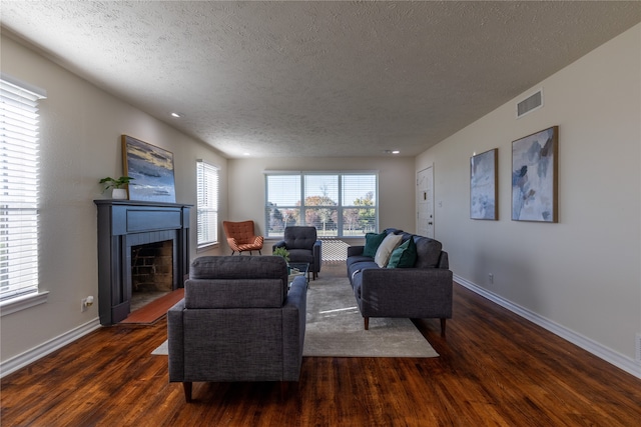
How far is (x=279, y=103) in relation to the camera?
133 inches

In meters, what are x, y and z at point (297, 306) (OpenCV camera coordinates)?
(-0.14, 0.58, 1.76)

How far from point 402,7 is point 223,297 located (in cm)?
211

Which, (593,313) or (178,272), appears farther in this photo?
(178,272)

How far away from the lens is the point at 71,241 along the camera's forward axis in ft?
8.58

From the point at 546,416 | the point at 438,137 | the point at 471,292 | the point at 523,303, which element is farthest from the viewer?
the point at 438,137

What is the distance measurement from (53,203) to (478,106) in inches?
179

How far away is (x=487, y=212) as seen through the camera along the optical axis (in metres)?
3.72

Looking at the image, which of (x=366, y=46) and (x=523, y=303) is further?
(x=523, y=303)

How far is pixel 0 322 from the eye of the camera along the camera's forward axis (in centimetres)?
203

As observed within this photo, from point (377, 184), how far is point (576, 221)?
14.5ft

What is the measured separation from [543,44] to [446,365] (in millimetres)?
2585

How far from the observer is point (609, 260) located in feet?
7.26

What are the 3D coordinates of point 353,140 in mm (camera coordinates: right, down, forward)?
(585, -1315, 5102)

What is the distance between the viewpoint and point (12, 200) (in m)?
2.14

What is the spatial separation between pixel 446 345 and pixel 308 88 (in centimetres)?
279

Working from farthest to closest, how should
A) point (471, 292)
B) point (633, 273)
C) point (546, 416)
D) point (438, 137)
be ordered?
point (438, 137) → point (471, 292) → point (633, 273) → point (546, 416)

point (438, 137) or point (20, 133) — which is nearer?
point (20, 133)

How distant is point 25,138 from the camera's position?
7.38 ft

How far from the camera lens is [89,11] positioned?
5.93ft

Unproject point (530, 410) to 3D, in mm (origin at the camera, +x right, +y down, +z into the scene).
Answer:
(1233, 1160, 1668)

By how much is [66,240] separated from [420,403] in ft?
10.4

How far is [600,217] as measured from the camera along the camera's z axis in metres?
2.27
